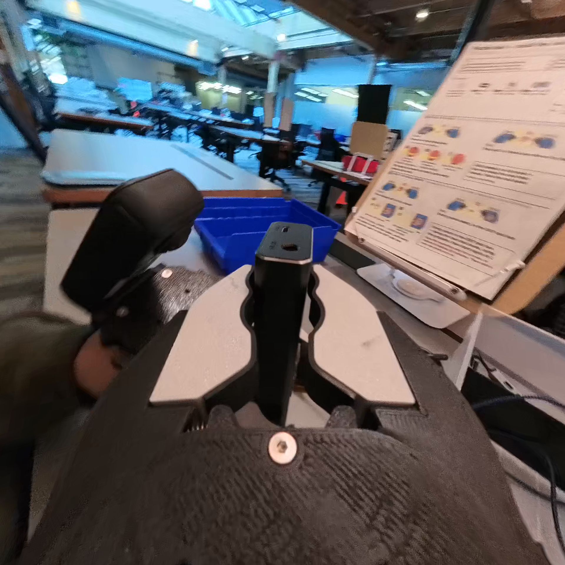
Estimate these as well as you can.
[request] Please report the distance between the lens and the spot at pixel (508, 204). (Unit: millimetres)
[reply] 374 millimetres
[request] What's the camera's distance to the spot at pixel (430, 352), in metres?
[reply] 0.407 metres
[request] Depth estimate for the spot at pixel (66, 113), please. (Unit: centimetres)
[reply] 210.6 centimetres
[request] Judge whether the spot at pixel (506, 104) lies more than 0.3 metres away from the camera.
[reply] yes
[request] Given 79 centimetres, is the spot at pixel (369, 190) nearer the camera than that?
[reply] yes
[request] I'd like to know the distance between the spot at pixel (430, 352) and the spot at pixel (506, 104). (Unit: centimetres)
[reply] 44.5 centimetres
